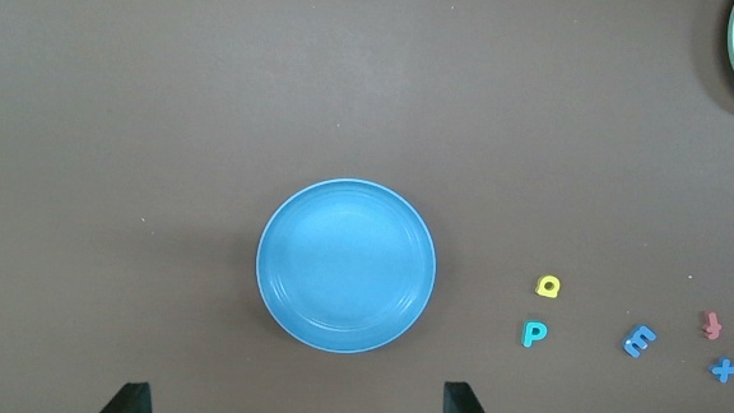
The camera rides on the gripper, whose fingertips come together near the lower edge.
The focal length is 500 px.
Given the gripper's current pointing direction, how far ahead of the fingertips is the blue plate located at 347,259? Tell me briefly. 15.7 inches forward.
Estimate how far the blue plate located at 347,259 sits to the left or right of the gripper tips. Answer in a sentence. It's 1.1 inches to the right.
